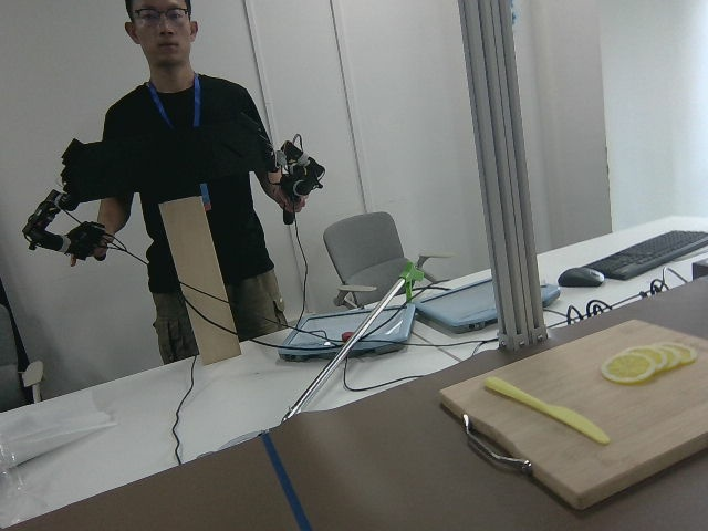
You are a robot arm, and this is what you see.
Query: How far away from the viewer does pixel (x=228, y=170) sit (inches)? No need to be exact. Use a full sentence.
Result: The picture puts pixel (x=228, y=170) at a depth of 46 inches.
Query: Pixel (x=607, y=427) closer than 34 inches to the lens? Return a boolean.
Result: True
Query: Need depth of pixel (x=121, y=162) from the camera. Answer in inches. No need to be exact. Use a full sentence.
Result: Measured from the camera, pixel (x=121, y=162) is 43 inches away.
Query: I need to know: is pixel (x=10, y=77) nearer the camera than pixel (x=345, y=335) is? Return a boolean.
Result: False
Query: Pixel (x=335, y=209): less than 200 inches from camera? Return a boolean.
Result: True
